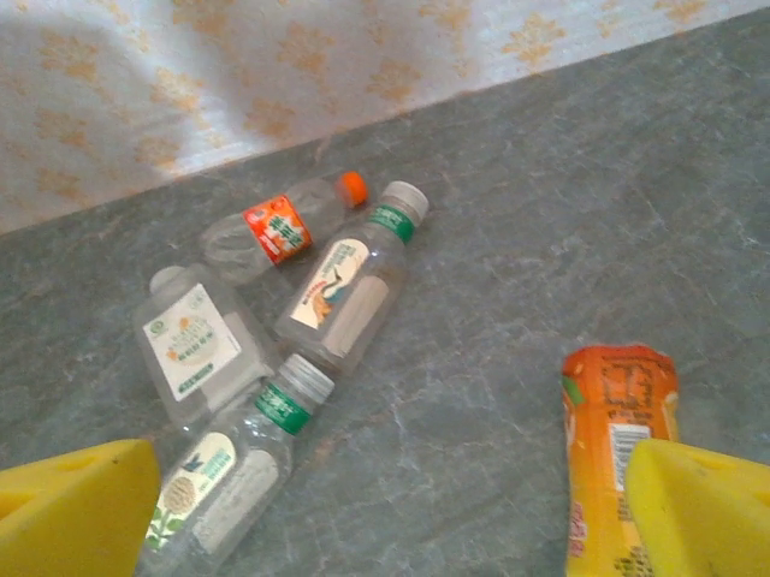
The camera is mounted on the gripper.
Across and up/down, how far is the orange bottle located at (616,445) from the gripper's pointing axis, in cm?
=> right 11.9, down 11.1
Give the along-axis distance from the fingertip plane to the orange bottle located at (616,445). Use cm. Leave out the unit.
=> 11.6
